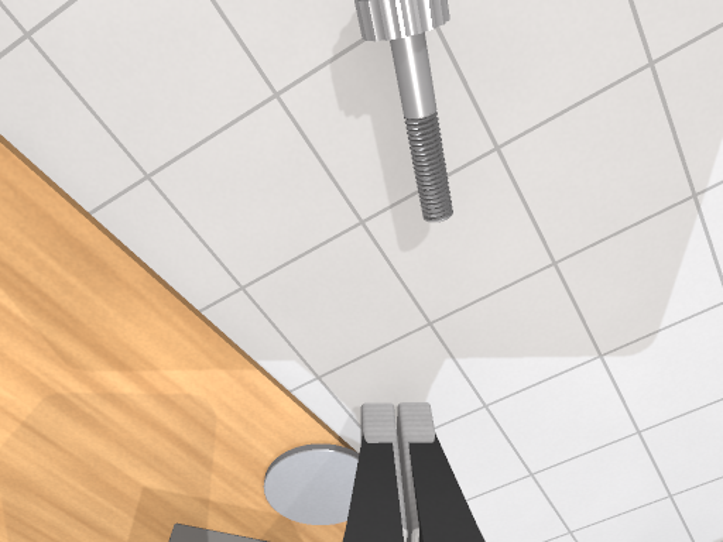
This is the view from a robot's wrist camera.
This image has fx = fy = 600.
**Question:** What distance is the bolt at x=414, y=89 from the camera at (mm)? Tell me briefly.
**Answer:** Looking through the camera, the bolt at x=414, y=89 is about 82 millimeters away.

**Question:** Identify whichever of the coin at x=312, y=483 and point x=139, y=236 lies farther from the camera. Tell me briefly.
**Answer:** As for the coin at x=312, y=483 and point x=139, y=236, the farther away is the coin at x=312, y=483.

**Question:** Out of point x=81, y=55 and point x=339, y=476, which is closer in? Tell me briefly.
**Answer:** Between point x=81, y=55 and point x=339, y=476, the one closer to the camera is point x=81, y=55.

